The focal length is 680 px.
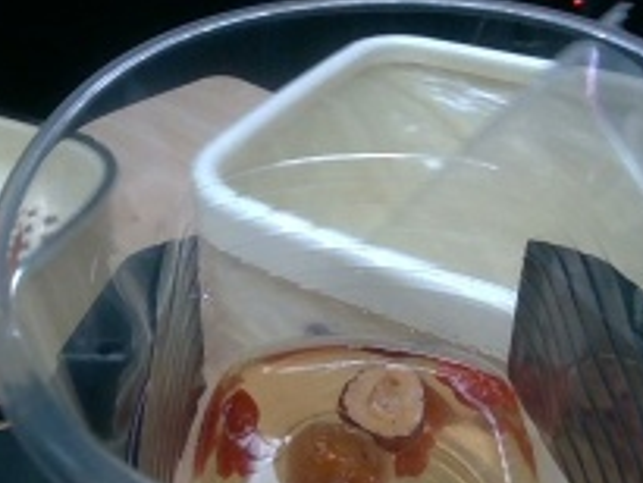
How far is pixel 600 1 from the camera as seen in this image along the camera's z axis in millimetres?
1391

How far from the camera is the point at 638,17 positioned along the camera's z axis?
193.1 cm

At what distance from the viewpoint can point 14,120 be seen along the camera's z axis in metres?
0.266

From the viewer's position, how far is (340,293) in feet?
0.590
